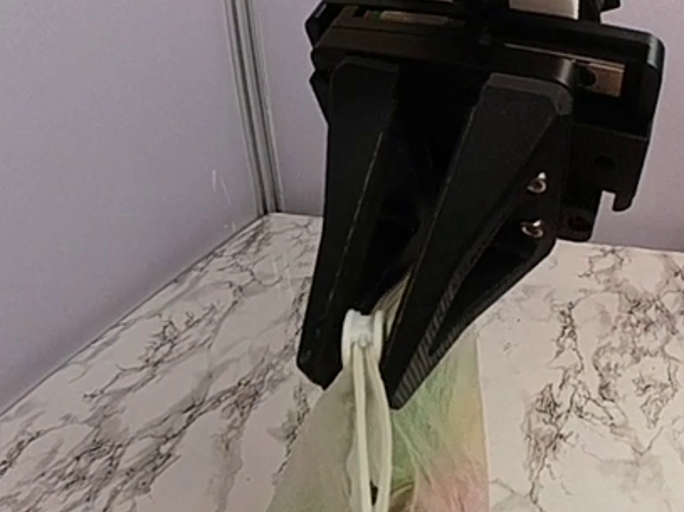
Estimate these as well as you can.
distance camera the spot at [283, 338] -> 58.7 centimeters
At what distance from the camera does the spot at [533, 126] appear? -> 12.0 centimeters
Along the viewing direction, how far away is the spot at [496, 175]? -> 12.1 centimeters
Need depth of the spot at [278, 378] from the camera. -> 52.8 centimeters
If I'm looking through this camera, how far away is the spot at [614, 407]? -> 42.8 centimeters
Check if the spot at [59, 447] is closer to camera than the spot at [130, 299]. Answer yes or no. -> Yes
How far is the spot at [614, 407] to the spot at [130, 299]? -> 57.6 centimeters
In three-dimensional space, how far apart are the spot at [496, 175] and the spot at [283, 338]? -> 48.7 centimeters
